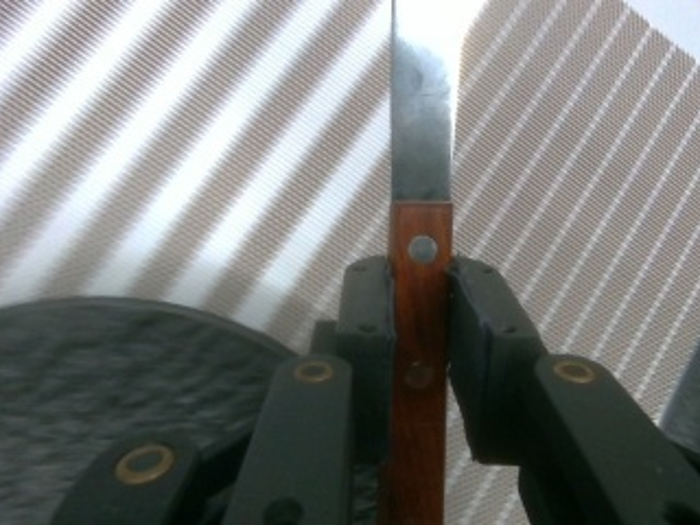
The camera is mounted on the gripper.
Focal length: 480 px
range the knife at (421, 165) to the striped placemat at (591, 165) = 135 mm
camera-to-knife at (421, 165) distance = 86 mm
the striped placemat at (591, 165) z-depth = 188 mm
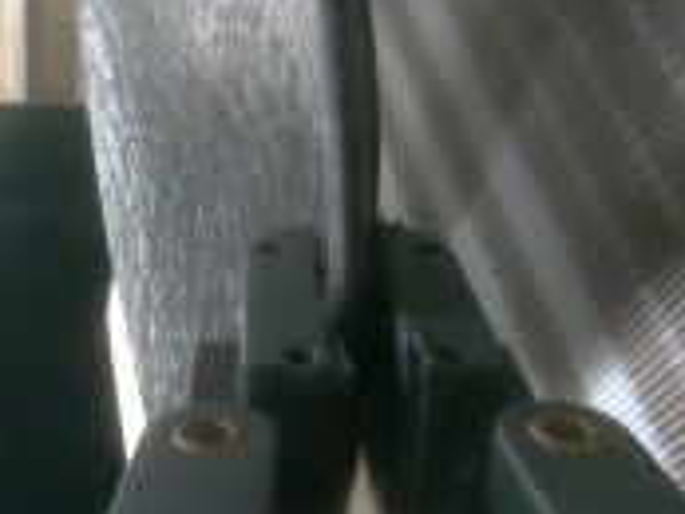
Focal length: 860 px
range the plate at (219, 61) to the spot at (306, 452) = 81 mm
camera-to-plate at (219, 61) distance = 141 mm
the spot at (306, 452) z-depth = 80 mm
